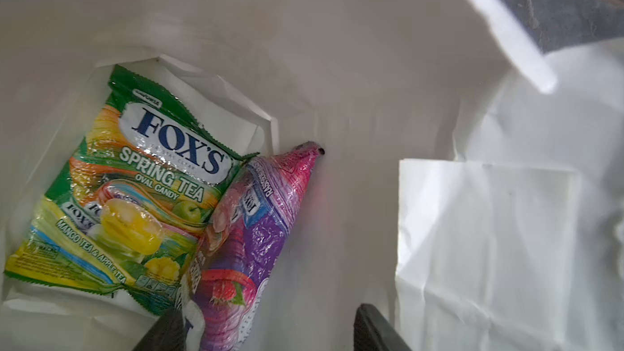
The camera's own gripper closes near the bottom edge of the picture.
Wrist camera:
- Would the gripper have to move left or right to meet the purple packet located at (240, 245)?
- From what I can see, left.
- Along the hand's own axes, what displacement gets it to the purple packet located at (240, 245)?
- You'd move 15 mm to the left, 25 mm down and 63 mm forward.
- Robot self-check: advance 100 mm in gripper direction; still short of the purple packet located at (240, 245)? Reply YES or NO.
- NO
